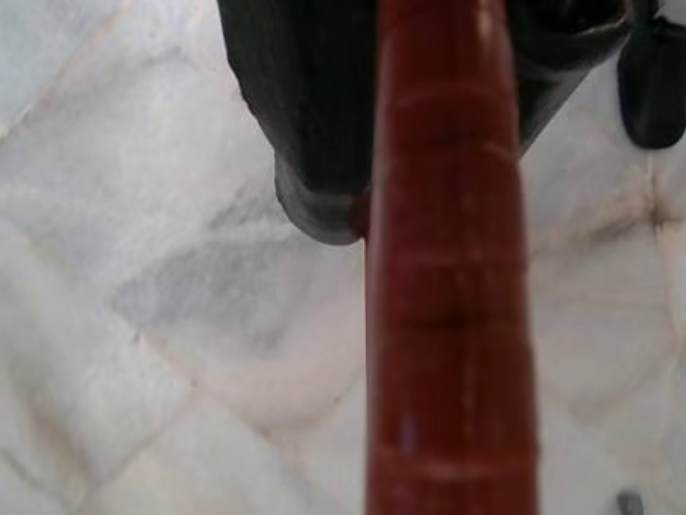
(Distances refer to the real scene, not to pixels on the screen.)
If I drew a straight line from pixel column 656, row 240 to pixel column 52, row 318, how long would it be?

629 mm

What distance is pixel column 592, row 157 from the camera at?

603 mm

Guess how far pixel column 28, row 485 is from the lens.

647 mm

